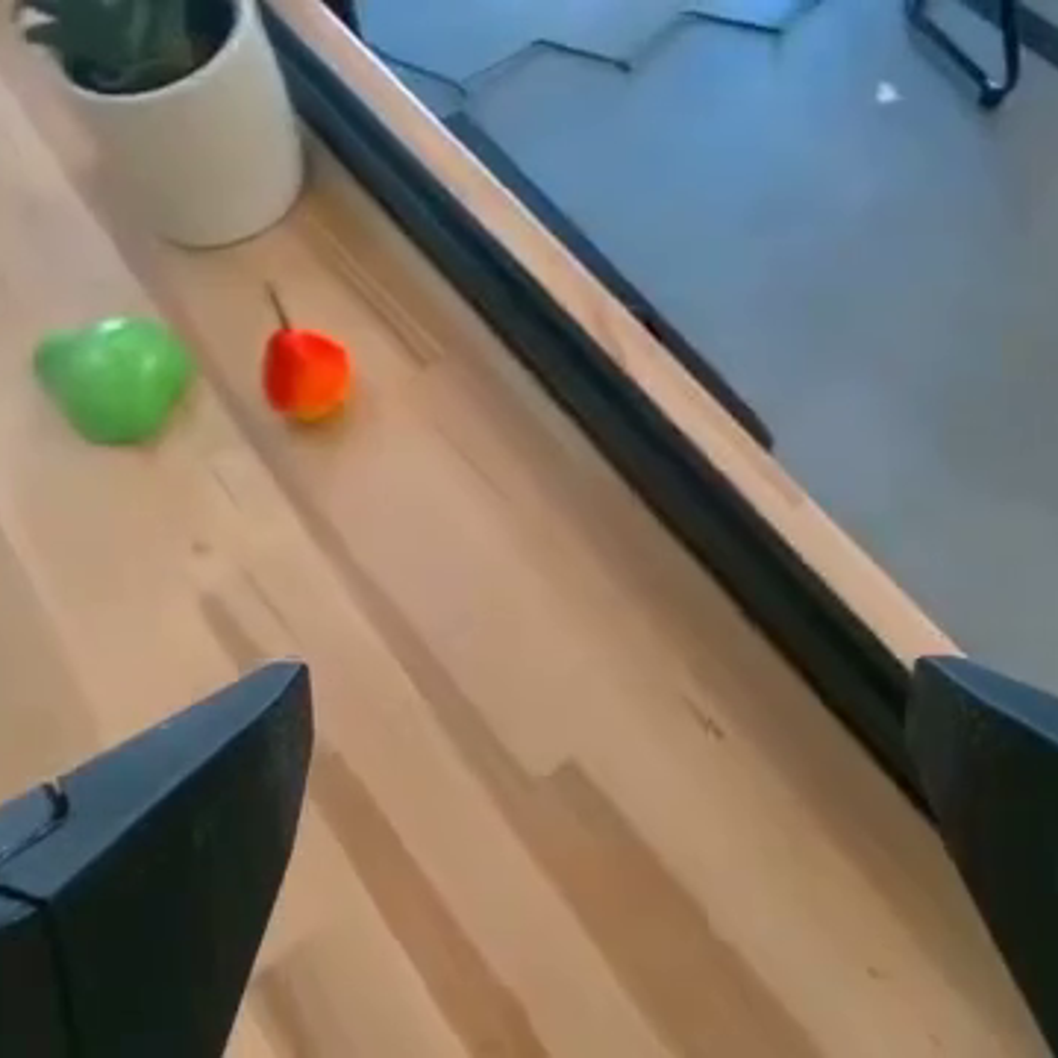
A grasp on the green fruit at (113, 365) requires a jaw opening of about 5 cm.
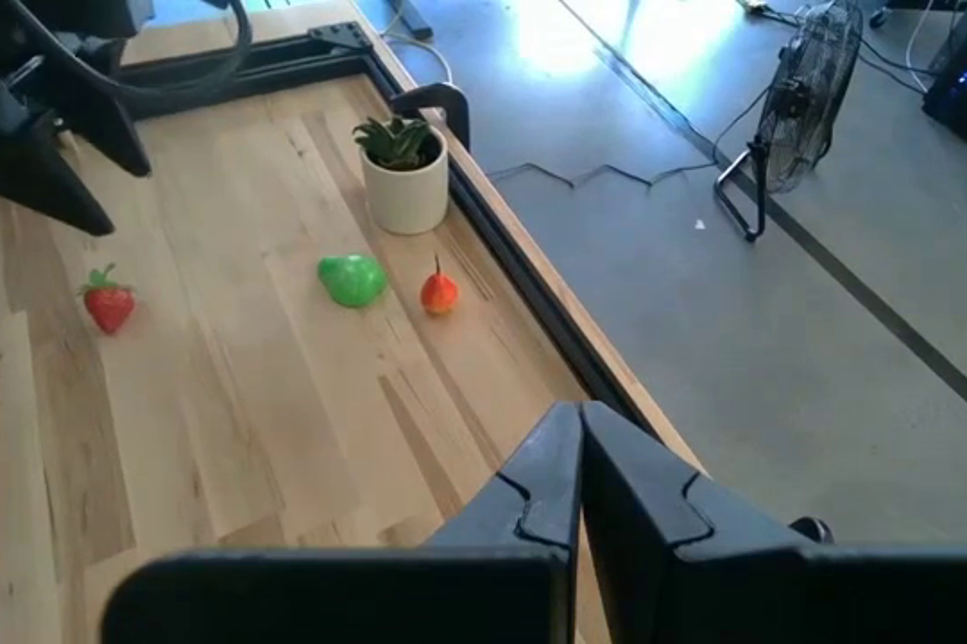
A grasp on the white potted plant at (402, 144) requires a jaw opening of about 7 cm.
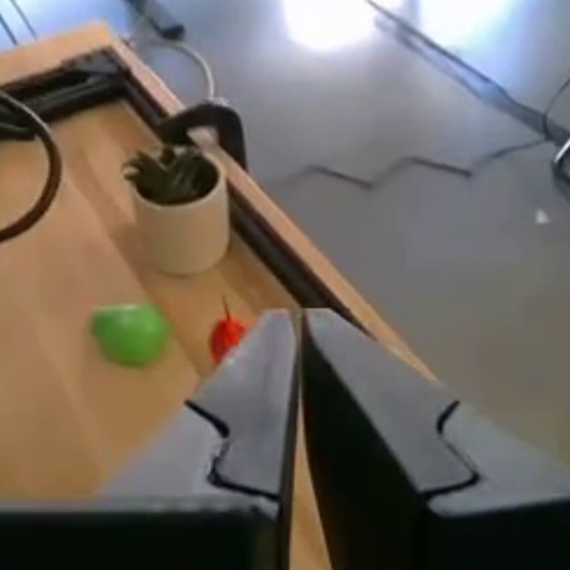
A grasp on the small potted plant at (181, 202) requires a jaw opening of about 7 cm.
